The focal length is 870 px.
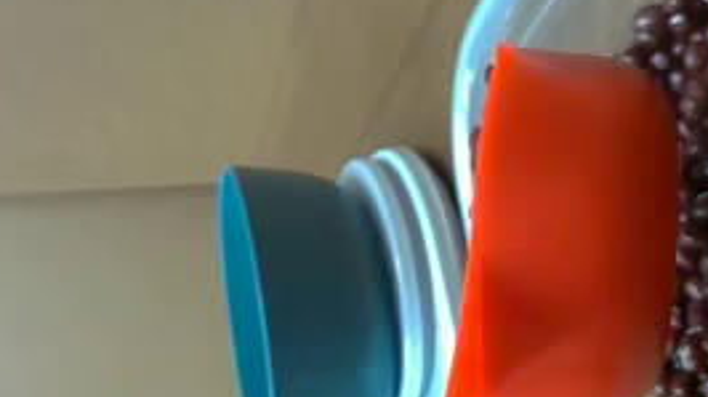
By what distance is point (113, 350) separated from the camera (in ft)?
3.96

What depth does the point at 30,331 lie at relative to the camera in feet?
3.91

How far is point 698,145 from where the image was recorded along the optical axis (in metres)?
0.17

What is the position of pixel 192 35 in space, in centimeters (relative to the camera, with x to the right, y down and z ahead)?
(-14.1, -14.6, 80.8)

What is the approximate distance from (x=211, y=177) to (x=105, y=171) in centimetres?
14.3

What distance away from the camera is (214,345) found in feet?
4.06

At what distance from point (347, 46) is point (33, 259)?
2.423ft

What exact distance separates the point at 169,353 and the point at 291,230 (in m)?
0.87

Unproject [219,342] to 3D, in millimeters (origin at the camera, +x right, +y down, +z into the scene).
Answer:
(-182, 200, 1241)

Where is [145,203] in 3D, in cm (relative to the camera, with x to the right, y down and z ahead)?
(-28.1, 0.8, 124.0)

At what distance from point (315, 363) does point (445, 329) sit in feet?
0.20

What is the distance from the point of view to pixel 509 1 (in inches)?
7.20

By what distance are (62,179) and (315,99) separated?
1.752 ft

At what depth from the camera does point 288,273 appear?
0.39m

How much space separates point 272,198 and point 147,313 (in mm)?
861

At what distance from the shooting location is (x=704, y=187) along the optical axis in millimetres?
175

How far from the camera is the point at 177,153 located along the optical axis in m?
1.10

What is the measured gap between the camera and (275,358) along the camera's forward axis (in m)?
0.38
